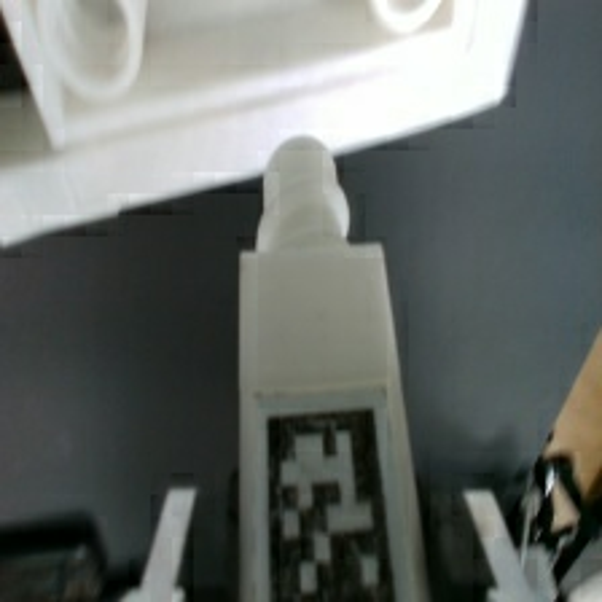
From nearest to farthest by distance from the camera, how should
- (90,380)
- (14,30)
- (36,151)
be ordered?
(14,30) → (36,151) → (90,380)

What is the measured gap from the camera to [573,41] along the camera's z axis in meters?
0.22

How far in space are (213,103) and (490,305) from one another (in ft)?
0.75

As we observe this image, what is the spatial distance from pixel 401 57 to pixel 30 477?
316mm

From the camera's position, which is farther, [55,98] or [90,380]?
[90,380]

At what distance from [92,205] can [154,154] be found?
0.03m

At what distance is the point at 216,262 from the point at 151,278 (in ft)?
0.12

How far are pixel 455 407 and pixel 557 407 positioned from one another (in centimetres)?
11.3

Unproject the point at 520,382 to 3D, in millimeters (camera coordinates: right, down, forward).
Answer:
(187, 43, 372)

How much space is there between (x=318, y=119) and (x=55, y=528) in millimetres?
324

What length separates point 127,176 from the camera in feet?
0.58

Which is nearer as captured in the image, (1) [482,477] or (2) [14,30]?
(2) [14,30]

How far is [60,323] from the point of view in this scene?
25.2cm

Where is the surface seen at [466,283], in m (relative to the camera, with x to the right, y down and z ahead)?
(0.112, -0.005, 0.295)

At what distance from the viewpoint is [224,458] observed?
1.166 feet

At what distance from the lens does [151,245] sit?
0.772 feet

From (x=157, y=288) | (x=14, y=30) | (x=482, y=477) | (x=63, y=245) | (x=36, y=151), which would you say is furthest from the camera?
(x=482, y=477)

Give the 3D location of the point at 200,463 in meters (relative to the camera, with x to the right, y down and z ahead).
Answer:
(-0.087, 0.078, 0.352)

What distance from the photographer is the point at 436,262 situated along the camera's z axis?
0.918 feet

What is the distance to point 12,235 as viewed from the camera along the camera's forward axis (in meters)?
0.18

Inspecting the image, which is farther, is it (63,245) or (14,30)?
(63,245)

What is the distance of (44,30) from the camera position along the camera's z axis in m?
0.15

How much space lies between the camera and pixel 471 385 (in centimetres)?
36.1
